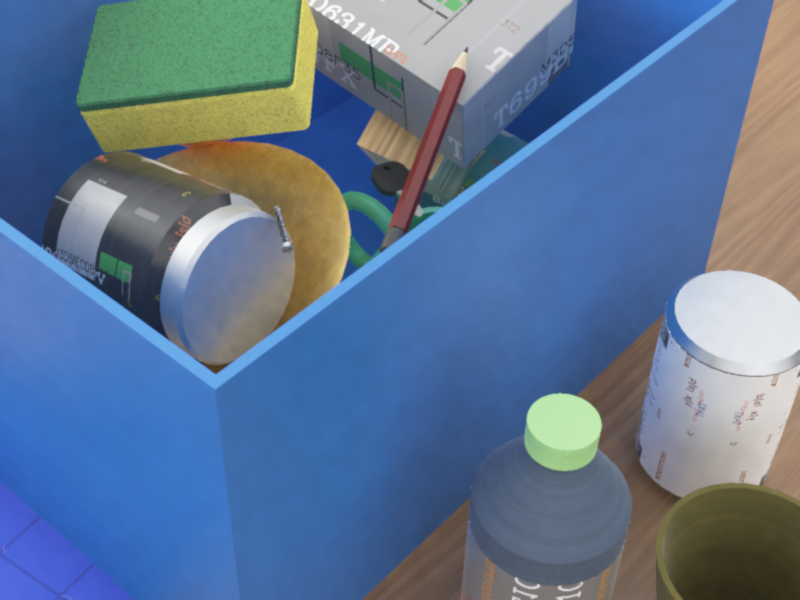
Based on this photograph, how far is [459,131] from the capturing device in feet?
2.226

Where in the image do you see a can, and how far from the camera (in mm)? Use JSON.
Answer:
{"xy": [720, 382], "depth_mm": 622}

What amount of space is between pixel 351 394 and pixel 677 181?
265 mm

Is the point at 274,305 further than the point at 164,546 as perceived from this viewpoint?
Yes

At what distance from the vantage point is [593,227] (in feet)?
2.102

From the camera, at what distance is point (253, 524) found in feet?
1.695

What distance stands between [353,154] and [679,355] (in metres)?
0.341

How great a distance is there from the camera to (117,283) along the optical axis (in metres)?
0.593

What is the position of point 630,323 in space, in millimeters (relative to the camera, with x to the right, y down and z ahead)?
(136, 14, 755)

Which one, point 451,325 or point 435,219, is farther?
point 451,325

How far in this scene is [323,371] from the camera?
0.500 metres

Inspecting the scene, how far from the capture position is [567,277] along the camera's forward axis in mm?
646

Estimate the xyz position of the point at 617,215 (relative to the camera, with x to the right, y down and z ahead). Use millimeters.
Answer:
(112, -43, 658)

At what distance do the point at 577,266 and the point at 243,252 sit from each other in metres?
0.172

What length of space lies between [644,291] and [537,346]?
0.382 feet

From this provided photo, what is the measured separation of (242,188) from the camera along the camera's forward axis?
2.299 feet

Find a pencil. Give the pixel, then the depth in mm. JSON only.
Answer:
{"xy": [426, 153], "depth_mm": 628}

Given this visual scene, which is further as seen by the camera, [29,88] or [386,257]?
[29,88]

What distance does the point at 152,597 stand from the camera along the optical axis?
0.618 m
